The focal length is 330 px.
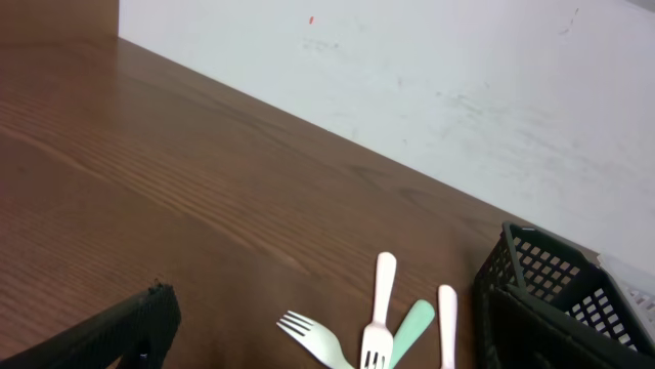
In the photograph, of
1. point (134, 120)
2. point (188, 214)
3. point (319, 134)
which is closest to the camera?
point (188, 214)

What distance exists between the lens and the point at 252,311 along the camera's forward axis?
0.28 meters

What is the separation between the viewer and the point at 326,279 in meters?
0.34

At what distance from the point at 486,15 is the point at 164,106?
0.49 m

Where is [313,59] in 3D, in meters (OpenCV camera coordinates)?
(-0.029, -0.213, 0.566)

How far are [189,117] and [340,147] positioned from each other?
0.25 metres

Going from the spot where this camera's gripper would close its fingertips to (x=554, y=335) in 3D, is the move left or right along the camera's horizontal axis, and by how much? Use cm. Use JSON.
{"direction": "right", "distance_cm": 4.7}

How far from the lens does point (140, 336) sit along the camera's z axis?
3.18 inches

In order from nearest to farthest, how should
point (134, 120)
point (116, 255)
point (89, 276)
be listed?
point (89, 276)
point (116, 255)
point (134, 120)

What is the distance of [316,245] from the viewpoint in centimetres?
37.2

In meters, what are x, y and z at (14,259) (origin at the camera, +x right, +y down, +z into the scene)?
(-0.231, 0.055, 0.240)

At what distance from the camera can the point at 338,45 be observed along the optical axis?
0.54 m

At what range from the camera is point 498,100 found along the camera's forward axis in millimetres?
520

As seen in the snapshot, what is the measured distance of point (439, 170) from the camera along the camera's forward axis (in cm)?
60.6

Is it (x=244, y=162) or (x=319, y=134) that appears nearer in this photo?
(x=244, y=162)

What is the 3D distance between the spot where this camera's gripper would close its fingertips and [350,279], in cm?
26.2

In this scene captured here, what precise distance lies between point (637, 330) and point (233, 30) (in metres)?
0.65

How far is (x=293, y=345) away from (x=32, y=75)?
1.593 feet

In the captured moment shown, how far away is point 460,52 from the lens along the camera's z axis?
50.2 centimetres

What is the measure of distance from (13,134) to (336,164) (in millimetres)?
391

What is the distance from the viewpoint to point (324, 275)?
341mm

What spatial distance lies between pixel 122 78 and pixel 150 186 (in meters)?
0.27

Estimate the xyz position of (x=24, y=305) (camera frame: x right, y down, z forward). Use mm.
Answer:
(-204, 80, 219)

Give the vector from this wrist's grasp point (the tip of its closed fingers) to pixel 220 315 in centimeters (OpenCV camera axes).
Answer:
(-8.7, 7.0, 16.9)

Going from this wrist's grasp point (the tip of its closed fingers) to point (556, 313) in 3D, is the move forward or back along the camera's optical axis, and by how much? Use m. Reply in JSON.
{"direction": "back", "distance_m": 0.020}

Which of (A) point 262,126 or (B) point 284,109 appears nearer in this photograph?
(A) point 262,126

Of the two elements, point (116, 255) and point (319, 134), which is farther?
point (319, 134)
